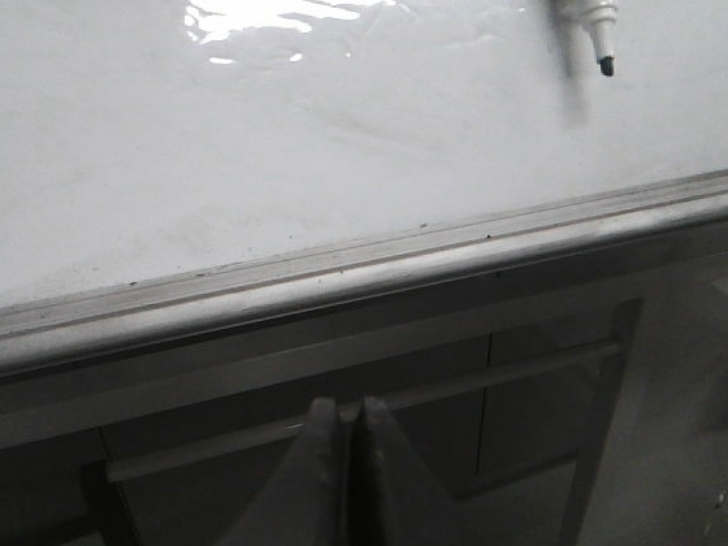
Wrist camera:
[INFO] distance from camera to the spot at pixel (425, 264): 9.5 inches
[INFO] distance from camera to the whiteboard at (258, 147): 9.4 inches
[INFO] distance from camera to the spot at pixel (326, 155): 9.6 inches
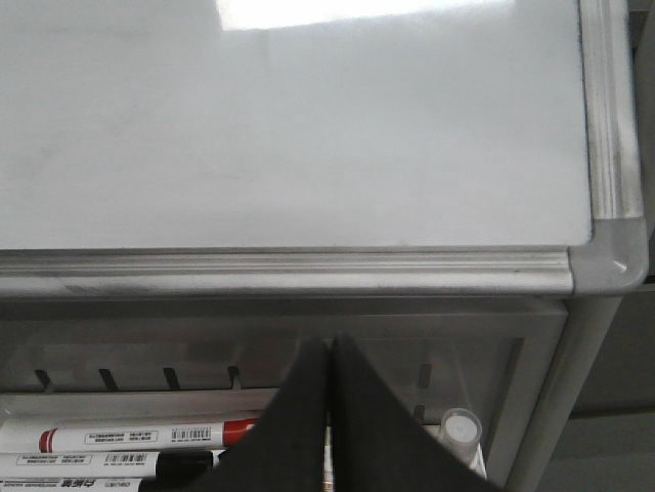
[INFO] distance from camera to the spot at pixel (534, 148): 8.3 inches
[INFO] distance from camera to the spot at pixel (406, 200): 8.2 inches
[INFO] distance from camera to the spot at pixel (75, 108): 8.4 inches
